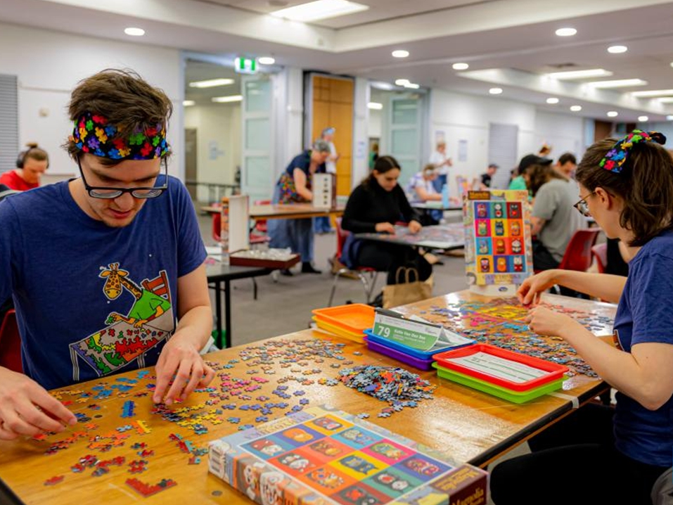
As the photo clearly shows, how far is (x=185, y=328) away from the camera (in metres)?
1.74

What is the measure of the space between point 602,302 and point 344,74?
9886mm

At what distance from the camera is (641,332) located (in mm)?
1555

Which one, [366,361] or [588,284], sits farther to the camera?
[588,284]

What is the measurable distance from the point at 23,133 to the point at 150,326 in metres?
7.51

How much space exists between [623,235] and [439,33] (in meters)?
7.30

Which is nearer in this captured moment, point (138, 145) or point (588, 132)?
point (138, 145)

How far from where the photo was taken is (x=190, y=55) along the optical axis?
32.2 ft

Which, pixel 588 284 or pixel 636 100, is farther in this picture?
pixel 636 100

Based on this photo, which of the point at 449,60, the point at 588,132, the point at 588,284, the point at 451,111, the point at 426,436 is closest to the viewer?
the point at 426,436

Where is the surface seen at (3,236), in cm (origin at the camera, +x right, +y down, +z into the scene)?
(-81, -4, 151)

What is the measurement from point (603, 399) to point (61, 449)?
220 centimetres

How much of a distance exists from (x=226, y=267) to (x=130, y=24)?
533cm

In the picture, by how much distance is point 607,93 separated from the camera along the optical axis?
52.9ft

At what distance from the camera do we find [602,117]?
20465 millimetres

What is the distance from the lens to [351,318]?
225cm

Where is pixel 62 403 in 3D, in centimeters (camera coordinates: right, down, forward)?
(-65, 36, 147)

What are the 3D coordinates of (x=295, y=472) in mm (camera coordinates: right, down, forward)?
(-71, 383, 1098)

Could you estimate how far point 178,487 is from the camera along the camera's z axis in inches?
45.4

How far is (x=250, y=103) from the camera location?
1183 cm

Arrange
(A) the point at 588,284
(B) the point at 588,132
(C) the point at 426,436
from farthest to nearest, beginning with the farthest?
(B) the point at 588,132 > (A) the point at 588,284 > (C) the point at 426,436

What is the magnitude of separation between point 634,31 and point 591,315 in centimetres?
694

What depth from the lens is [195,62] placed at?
418 inches
